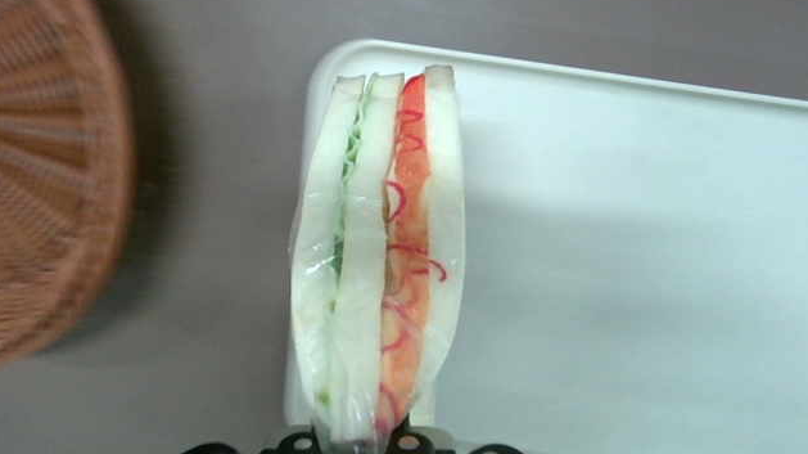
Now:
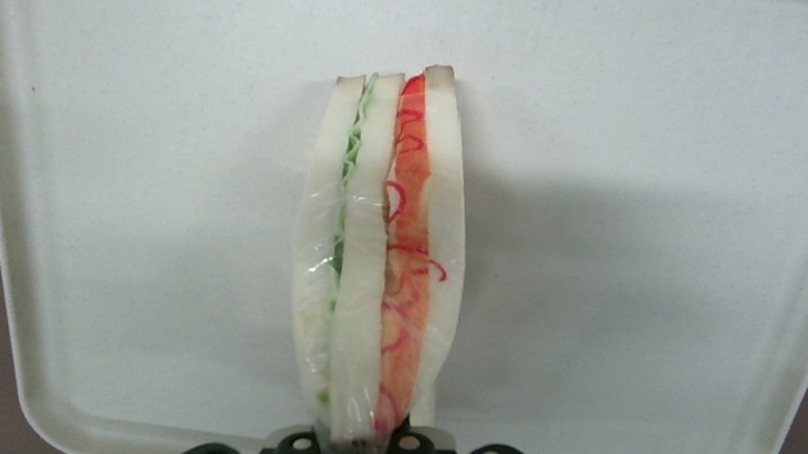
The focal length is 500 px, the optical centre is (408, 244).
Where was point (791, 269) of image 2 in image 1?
out of view
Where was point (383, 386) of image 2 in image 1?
moved
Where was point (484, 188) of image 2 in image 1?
[656, 252]
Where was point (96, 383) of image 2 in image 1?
hidden
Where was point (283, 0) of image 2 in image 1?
[525, 119]
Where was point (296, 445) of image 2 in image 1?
on the gripper
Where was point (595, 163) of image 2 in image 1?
[739, 236]
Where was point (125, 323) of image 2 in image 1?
hidden
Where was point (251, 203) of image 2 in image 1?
[480, 260]
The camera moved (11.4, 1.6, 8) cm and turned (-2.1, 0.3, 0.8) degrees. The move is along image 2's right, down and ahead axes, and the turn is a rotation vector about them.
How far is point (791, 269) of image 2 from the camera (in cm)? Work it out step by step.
Same point in image 1: out of view, so can't triangulate
Estimated depth ≈ 22.2 cm
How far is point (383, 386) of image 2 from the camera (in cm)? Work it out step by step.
Same point in image 1: it moved, so can't triangulate
Estimated depth ≈ 13.1 cm
